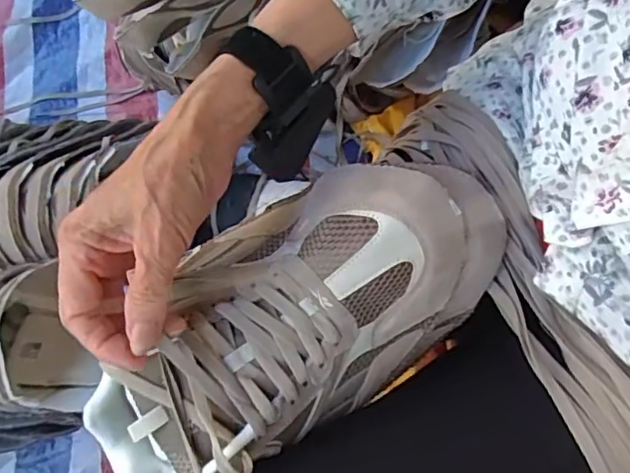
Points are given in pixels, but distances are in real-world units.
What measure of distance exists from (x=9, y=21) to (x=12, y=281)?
50.8cm

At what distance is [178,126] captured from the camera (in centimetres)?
29.7

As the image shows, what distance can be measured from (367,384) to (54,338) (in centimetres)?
49.4

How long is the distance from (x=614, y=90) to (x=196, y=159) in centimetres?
20.8

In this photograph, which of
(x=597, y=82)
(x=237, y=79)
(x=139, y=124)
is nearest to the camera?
(x=597, y=82)

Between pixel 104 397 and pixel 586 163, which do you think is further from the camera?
pixel 104 397

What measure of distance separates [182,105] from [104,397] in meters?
0.212

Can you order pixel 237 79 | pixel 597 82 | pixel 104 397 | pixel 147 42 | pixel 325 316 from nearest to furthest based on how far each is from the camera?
1. pixel 597 82
2. pixel 237 79
3. pixel 325 316
4. pixel 104 397
5. pixel 147 42

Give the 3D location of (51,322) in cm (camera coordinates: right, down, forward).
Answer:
(-33.4, 10.8, 72.1)

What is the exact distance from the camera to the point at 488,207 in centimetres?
35.7

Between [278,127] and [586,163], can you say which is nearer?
[586,163]

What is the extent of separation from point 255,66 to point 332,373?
0.184 meters

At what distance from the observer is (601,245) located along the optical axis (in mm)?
307

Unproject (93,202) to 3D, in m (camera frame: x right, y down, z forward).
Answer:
(-0.118, -0.018, 0.298)

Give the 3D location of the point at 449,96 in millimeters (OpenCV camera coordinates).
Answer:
(100, -105, 425)

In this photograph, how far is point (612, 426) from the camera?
355 mm

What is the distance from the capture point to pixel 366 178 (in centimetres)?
34.1

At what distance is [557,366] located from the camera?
0.374m

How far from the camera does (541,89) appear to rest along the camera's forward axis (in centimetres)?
32.3

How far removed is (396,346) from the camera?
366 mm

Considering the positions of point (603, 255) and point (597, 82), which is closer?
point (597, 82)

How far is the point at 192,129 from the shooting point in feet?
0.976

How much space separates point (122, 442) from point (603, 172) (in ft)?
1.095
